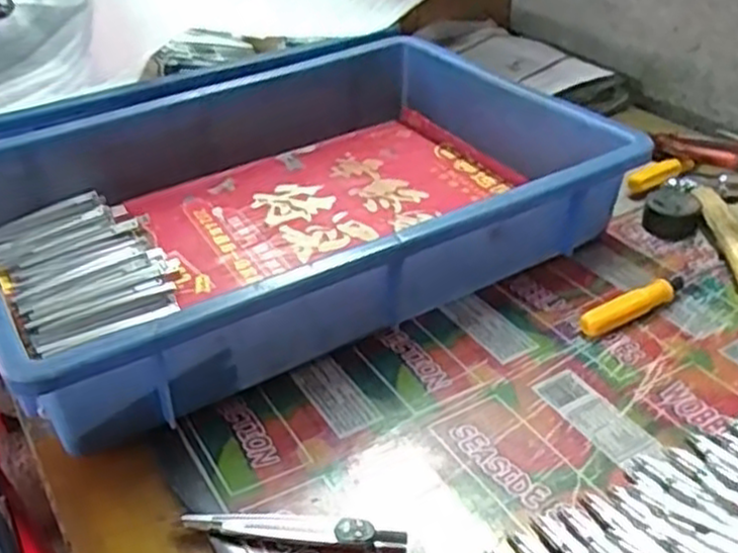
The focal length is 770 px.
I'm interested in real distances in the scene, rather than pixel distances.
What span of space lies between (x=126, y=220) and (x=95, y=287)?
107 millimetres

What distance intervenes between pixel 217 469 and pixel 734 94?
1.799 feet

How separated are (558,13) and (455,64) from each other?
0.803 ft

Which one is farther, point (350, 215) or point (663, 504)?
point (350, 215)

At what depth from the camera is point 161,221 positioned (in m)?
0.597

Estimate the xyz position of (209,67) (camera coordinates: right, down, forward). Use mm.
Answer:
(-145, -190, 696)

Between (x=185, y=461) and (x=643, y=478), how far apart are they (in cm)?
23.4

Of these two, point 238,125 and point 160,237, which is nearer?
point 160,237

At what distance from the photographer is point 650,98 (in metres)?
0.784

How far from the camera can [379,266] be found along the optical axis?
1.426 feet

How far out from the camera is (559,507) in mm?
381

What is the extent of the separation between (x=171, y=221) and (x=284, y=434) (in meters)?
0.246

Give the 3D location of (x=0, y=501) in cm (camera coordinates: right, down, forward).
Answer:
(-24.8, 15.2, 49.7)

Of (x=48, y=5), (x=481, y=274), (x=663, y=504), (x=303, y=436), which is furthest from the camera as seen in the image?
(x=48, y=5)

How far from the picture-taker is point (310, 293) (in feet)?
1.356

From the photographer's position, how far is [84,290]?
48.9 cm

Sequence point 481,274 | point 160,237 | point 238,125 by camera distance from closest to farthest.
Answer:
point 481,274 < point 160,237 < point 238,125

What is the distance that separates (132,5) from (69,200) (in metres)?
0.274

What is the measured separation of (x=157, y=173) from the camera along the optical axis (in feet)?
2.117

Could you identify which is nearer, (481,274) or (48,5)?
(481,274)

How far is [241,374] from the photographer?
434 millimetres

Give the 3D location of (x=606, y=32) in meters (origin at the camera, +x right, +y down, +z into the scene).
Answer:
(0.238, -0.245, 0.801)

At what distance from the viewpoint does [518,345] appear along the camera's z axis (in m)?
0.480
